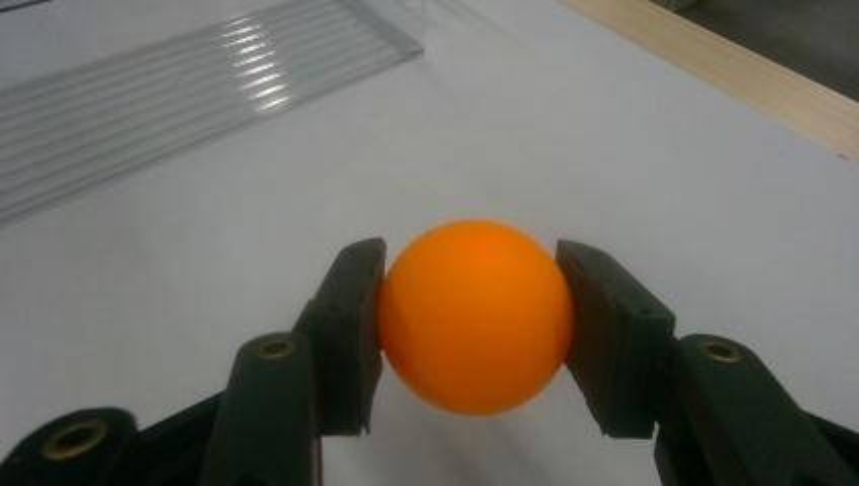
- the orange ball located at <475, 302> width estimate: 3.4 centimeters
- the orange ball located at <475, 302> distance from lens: 6.8 centimeters
